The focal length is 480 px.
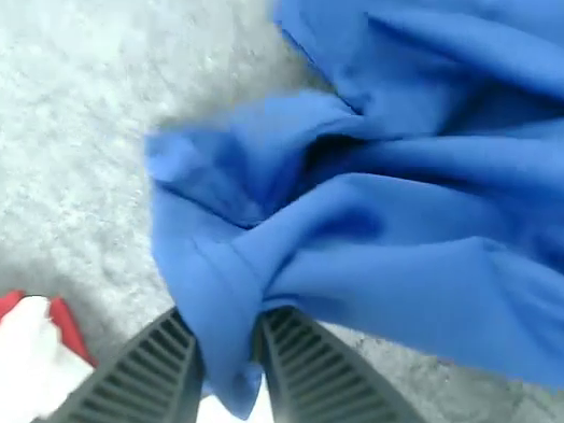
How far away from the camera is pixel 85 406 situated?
0.275ft

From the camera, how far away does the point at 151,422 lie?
82 millimetres

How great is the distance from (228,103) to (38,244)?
13.6 cm

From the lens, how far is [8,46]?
0.898 ft

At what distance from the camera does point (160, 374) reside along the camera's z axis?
0.10 m

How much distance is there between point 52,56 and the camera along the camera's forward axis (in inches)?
10.66

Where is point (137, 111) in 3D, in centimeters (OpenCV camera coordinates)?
(-8.0, -5.5, 26.6)

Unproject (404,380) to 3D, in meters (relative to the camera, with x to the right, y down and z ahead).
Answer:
(0.063, 0.087, 0.253)

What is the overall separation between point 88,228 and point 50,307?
0.05 meters

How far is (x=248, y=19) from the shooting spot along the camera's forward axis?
257 millimetres

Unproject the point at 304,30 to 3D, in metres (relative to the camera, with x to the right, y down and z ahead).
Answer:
(0.010, -0.081, 0.220)

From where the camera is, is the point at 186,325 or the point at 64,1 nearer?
the point at 186,325

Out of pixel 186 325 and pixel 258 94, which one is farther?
pixel 258 94

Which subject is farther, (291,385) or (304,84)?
(304,84)

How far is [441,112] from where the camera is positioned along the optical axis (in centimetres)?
20.5

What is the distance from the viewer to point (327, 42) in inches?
8.56

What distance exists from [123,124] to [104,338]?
0.395ft

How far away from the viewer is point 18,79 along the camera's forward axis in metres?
0.27

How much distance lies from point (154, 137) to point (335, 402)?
0.20 metres

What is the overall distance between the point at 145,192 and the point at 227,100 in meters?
0.07

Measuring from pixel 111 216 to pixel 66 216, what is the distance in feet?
0.09
